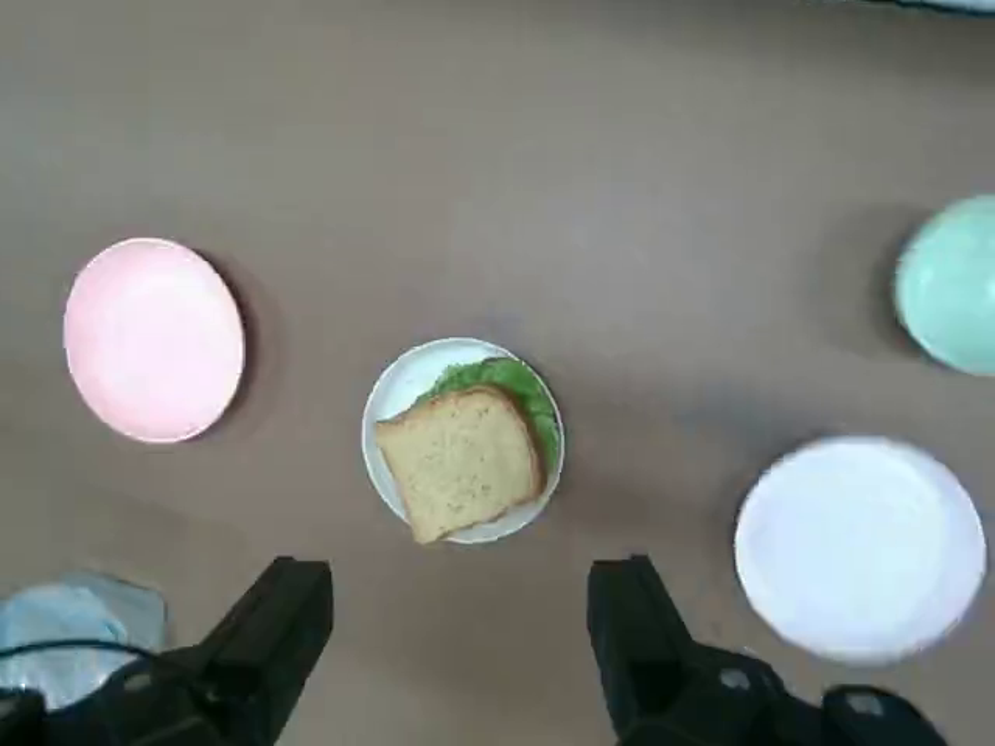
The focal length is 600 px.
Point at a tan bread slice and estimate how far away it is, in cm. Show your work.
Pixel: (460, 454)
Edge pixels: (438, 397), (487, 521)
Apparent size = sqrt((487 - 438)^2 + (521 - 397)^2) = 133 px
Real size ≈ 10.7 cm
Depth = focal length * real size / apparent size = 600 * 10.7 / 133 = 48.3 cm
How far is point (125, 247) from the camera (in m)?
0.574
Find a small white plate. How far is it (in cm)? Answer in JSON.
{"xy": [412, 373], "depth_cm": 54.9}
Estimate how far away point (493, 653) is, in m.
0.573
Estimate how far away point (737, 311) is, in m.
0.497
